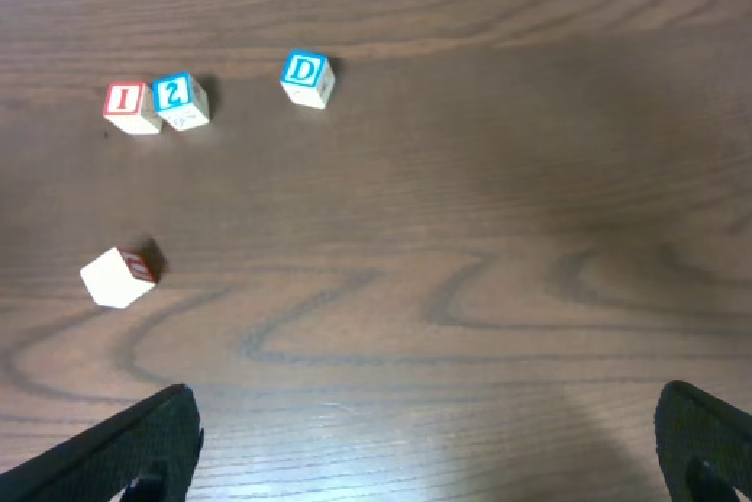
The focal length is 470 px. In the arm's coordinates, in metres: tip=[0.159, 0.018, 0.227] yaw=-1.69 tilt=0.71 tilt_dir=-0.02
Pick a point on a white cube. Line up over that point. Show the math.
White cube: pixel (116, 274)
Where the gripper would land: (448, 393)
Gap right in the image ≈ -0.237 m
Gap up in the image ≈ 0.078 m
Image right, in the arm's axes = (cos(yaw), sin(yaw)) = (cos(-1.69), sin(-1.69)) = (-0.119, -0.993)
Image up, in the arm's axes = (-sin(yaw), cos(yaw)) = (0.993, -0.119)
Move = gap right × image right + gap up × image up = -0.237 × (-0.119, -0.993) + 0.078 × (0.993, -0.119) = (0.106, 0.226) m
Goal = tip + move = (0.159, 0.018) + (0.106, 0.226) = (0.265, 0.244) m
Length of the move = √(0.106² + 0.226²) = 0.250 m
Already lined up (within 0.02 m)? 0.250 ≥ 0.02, so no
